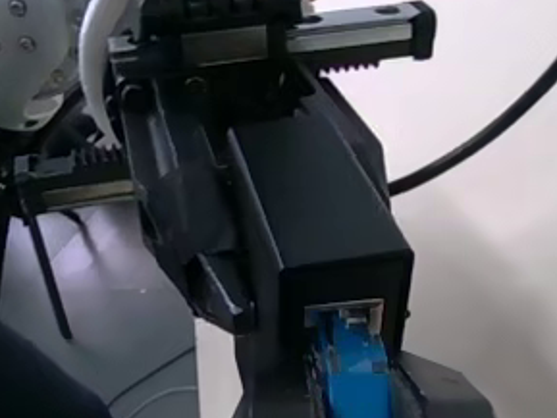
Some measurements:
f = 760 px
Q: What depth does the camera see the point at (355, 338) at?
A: about 3.9 in
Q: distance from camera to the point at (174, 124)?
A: about 5.7 in
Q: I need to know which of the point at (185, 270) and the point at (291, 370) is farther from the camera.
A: the point at (185, 270)
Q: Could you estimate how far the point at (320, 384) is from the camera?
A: about 3.3 in
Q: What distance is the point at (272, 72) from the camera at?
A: about 6.7 in
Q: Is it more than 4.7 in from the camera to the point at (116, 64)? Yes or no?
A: yes
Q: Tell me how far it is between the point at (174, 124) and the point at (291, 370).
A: about 2.8 in
